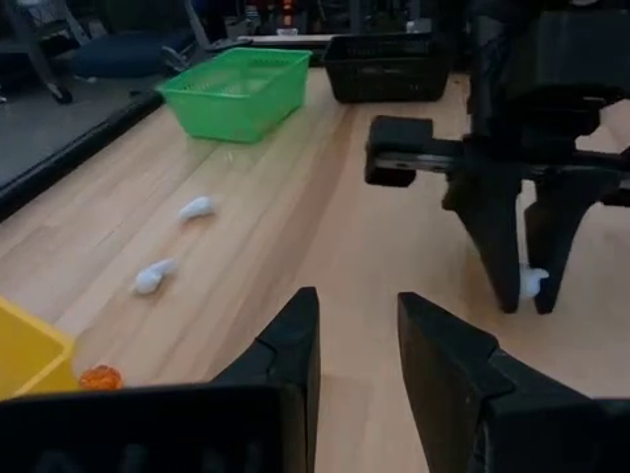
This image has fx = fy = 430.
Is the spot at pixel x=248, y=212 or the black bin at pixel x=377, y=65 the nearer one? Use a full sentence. Comparing how far the spot at pixel x=248, y=212 and the black bin at pixel x=377, y=65 are from the camera, the nearer is the spot at pixel x=248, y=212.
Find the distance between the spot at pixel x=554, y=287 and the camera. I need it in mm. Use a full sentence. Measured from the camera, the spot at pixel x=554, y=287 is 214 mm away.
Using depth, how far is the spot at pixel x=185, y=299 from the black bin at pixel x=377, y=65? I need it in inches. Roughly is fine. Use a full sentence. The vector from the spot at pixel x=185, y=299 to the black bin at pixel x=377, y=65 has a length of 13 in.
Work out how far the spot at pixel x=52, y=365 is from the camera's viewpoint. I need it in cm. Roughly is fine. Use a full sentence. The distance between the lens and the spot at pixel x=52, y=365 is 18 cm.
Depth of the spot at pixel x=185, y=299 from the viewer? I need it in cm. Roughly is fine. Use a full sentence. The spot at pixel x=185, y=299 appears at a camera distance of 28 cm.
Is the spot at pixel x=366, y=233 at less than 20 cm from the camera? no
